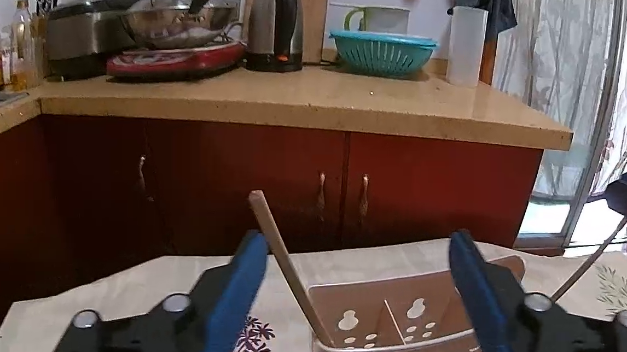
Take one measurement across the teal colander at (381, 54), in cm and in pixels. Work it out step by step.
Real size ≈ 23.2 cm
Edge pixels: (337, 50), (429, 59)
Apparent size = √((429 - 337)² + (59 - 50)²) = 92 px
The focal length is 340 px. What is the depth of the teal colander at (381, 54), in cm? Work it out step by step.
Depth = focal length × real size / apparent size = 340 × 23.2 / 92 = 85.7 cm
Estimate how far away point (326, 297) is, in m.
0.220
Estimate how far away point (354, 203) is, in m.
0.591
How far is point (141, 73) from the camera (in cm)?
59.6
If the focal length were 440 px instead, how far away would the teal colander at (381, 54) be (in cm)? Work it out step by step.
Depth = focal length × real size / apparent size = 440 × 23.2 / 92 = 111.0 cm
